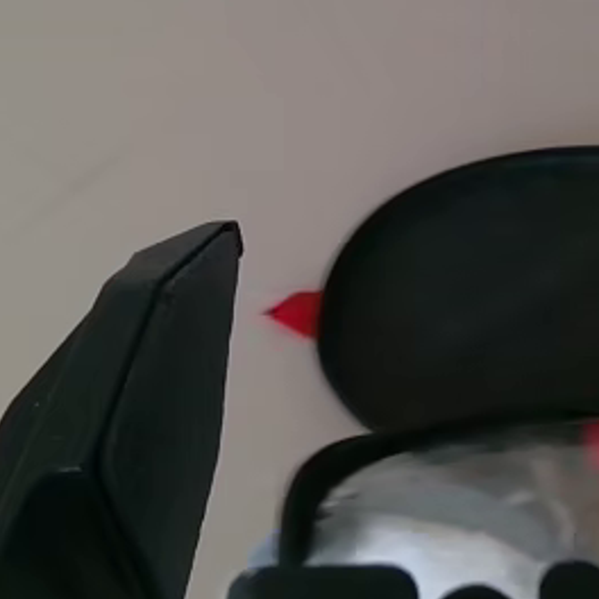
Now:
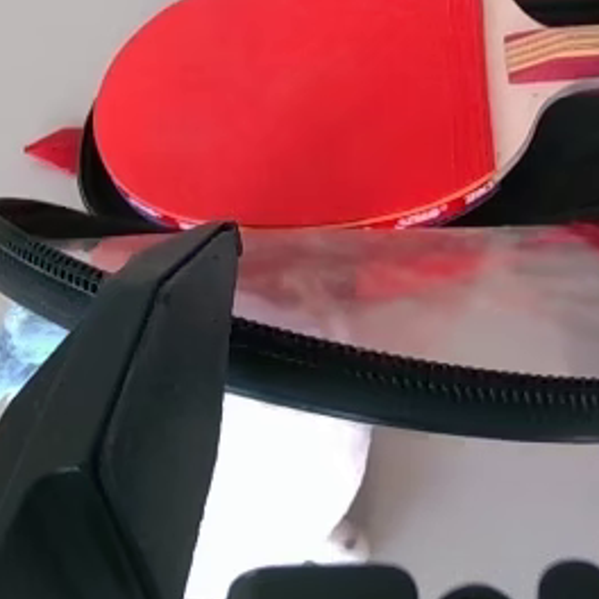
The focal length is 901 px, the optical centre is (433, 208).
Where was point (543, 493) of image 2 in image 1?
out of view
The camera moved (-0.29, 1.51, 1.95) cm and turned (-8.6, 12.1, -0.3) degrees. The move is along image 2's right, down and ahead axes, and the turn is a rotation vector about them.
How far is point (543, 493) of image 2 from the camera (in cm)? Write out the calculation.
Match in image 1: out of view, so can't triangulate
Estimated depth ≈ 25.5 cm
